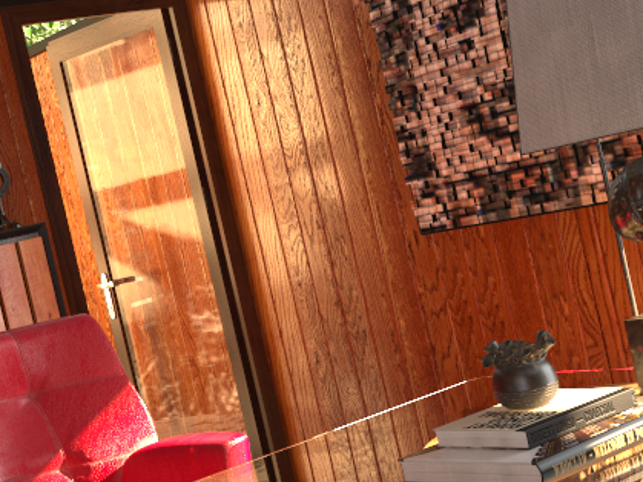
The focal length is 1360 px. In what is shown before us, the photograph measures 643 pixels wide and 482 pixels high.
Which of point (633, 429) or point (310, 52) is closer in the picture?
point (633, 429)

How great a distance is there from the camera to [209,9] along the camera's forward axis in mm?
4779

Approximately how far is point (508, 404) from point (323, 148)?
239 cm

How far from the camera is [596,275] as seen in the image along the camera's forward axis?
378 cm

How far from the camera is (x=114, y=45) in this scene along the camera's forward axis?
16.6 ft

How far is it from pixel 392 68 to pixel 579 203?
0.75m

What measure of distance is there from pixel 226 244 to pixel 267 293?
23cm

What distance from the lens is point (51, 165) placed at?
174 inches

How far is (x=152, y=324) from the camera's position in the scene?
205 inches

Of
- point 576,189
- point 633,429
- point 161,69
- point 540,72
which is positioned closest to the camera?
point 633,429

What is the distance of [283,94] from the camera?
4.58 m

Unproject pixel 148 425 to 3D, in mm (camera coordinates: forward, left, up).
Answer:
(3067, 394, -421)

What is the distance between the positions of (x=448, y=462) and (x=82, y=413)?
125cm

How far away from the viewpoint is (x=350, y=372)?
4.59m

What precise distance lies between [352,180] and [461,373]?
0.71 m

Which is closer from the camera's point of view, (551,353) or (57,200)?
(551,353)

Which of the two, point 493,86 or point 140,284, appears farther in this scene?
point 140,284

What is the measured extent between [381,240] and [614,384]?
181 centimetres

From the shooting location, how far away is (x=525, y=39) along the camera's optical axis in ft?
7.76

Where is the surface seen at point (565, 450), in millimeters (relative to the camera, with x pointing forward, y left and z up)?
(1987, -345, -299)

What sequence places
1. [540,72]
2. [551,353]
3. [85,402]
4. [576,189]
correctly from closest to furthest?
[540,72]
[85,402]
[576,189]
[551,353]

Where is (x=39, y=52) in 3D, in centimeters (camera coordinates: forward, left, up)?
(564, 118, 79)

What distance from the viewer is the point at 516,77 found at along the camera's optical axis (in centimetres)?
239
